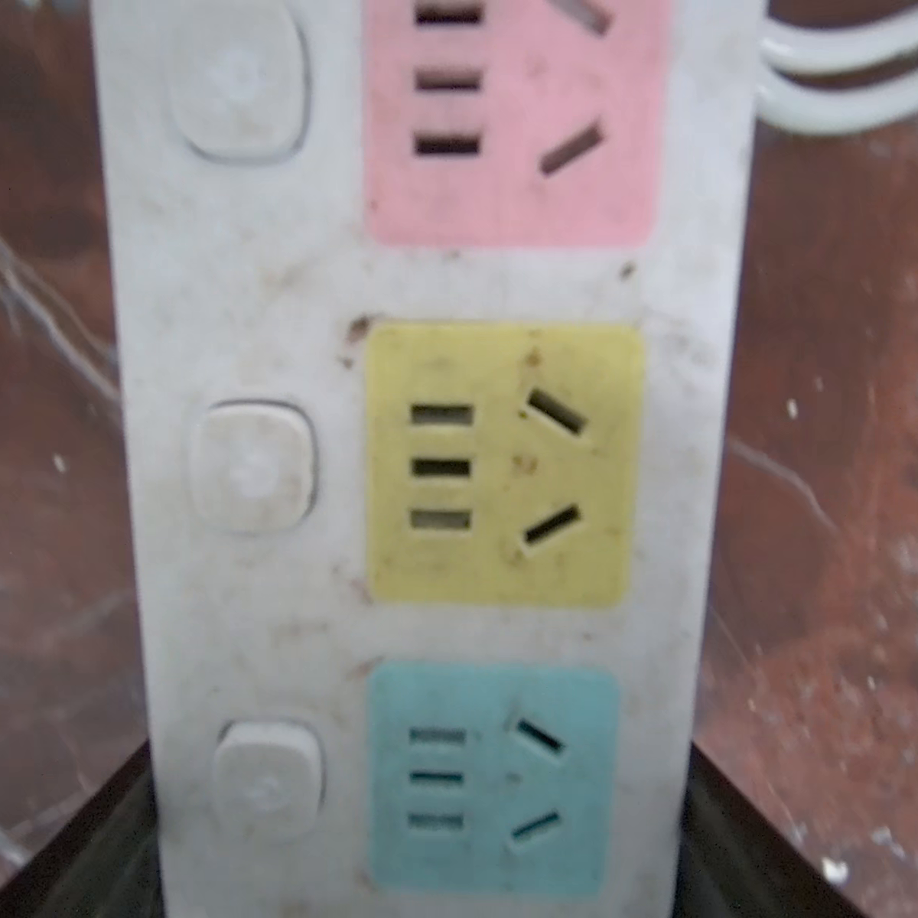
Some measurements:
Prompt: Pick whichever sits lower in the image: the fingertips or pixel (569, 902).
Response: pixel (569, 902)

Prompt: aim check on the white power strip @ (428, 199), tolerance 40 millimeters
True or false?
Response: false

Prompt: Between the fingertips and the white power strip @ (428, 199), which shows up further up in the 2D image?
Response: the white power strip @ (428, 199)

